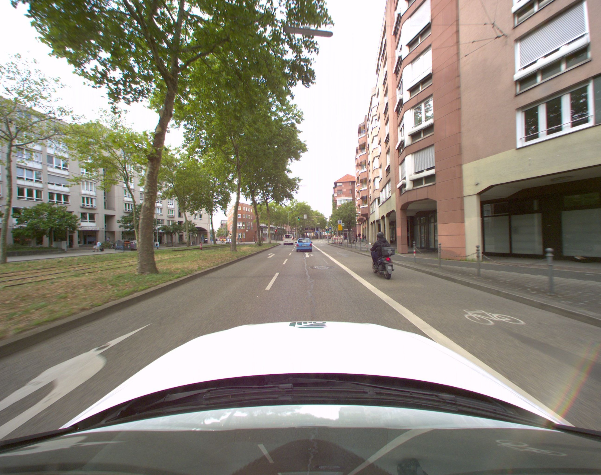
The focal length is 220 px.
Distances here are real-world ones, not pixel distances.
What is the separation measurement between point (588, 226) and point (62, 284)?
19223 mm

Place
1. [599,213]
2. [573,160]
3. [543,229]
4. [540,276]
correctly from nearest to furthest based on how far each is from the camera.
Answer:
1. [540,276]
2. [573,160]
3. [599,213]
4. [543,229]

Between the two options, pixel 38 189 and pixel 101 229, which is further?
pixel 101 229

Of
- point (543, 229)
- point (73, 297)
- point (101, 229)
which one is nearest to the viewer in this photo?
point (73, 297)

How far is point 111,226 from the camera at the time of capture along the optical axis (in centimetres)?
4351

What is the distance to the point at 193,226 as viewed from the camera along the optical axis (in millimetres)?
57281

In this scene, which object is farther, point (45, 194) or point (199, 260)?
point (45, 194)

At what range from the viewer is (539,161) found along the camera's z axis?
8.43 metres

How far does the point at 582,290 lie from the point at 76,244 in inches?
2136

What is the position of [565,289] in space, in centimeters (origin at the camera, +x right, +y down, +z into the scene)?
(630, 126, 544)

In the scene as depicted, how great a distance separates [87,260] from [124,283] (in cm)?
1387

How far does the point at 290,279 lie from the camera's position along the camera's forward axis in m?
8.00

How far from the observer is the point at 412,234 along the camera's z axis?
73.6 ft

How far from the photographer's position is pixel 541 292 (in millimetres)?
5300

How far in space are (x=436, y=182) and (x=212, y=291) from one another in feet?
39.8

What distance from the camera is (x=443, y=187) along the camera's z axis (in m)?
11.8

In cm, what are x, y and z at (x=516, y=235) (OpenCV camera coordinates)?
(1070, -2, 1134)

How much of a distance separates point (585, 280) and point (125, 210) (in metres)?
58.9

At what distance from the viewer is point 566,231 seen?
9.77 meters

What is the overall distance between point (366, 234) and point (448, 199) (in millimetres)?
35411

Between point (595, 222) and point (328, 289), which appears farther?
point (595, 222)

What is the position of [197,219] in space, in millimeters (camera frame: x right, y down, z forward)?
(-32252, -5094, 67889)

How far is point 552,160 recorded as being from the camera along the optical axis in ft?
26.6
